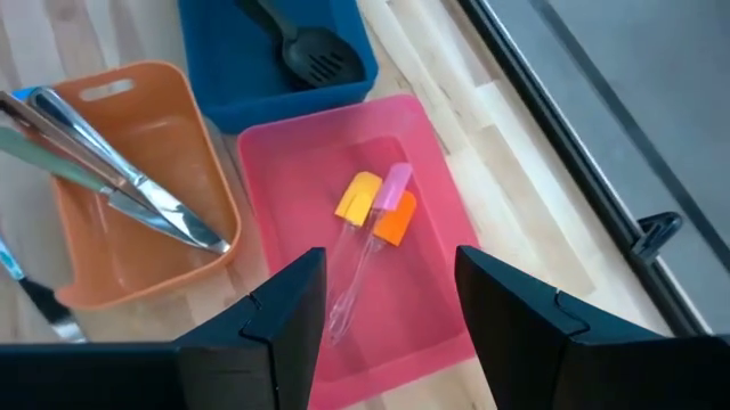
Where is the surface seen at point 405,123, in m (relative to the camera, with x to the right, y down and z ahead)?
(0.044, -0.082, 0.391)

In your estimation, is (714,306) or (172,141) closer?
(172,141)

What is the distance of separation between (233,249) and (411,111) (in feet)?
0.720

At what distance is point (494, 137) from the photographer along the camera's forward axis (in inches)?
17.79

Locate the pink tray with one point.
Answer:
(439,187)

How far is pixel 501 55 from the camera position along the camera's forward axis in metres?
0.480

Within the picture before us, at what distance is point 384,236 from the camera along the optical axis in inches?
15.25

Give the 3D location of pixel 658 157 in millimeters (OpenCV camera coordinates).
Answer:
(1226, -182, 1523)

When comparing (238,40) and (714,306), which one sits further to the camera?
(714,306)

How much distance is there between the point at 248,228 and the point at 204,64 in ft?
0.653

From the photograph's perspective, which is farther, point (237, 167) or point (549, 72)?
point (549, 72)

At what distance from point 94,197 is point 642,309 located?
0.589 m

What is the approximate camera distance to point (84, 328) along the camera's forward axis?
337mm

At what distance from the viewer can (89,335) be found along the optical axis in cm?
33.6

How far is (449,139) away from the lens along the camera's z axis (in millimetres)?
444

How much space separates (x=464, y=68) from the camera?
0.478 metres

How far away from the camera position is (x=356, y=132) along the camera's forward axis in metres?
0.418

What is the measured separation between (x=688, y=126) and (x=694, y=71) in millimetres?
325
